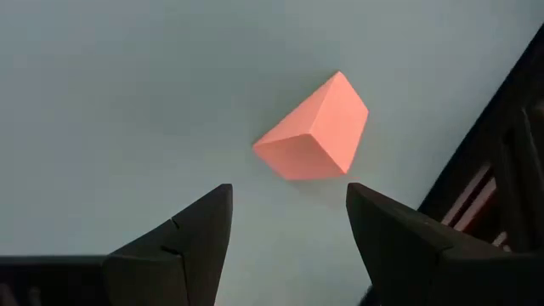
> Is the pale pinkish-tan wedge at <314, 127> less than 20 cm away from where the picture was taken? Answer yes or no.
yes
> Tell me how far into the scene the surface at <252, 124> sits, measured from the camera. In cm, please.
around 14.9 cm
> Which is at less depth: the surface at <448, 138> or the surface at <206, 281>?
the surface at <206, 281>
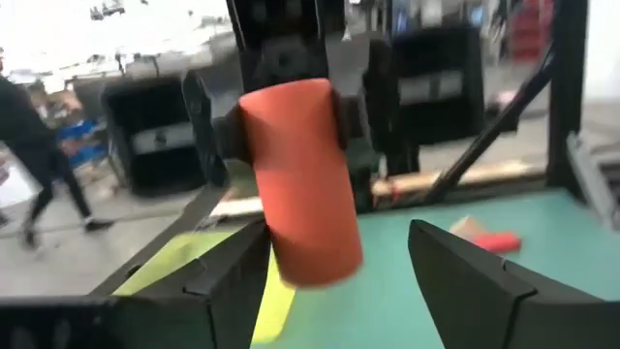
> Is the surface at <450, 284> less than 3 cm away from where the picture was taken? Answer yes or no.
no
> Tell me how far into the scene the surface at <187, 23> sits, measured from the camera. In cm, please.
around 474.0 cm
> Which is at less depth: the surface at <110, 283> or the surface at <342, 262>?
the surface at <342, 262>
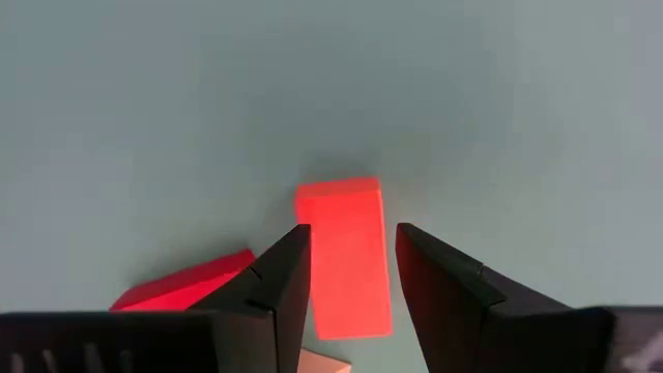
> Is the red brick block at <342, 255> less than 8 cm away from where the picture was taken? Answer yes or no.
no
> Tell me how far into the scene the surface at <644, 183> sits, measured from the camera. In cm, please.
around 12.2 cm
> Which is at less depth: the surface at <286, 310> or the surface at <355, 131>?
the surface at <286, 310>
